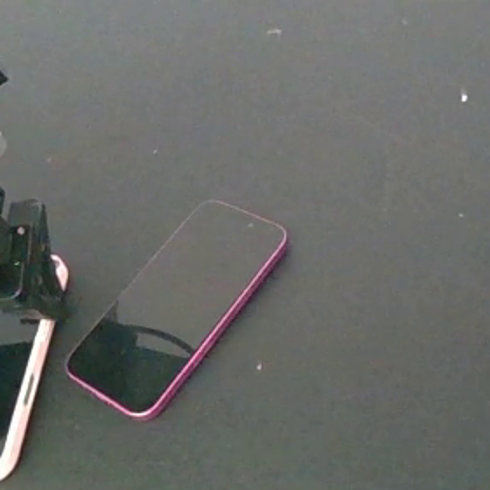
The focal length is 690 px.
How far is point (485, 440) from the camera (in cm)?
33.8
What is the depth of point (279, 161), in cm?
47.6
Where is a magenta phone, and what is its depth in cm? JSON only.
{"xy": [173, 311], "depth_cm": 40.7}
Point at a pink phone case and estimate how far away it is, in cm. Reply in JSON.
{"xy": [274, 258], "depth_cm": 41.9}
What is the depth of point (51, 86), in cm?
57.5
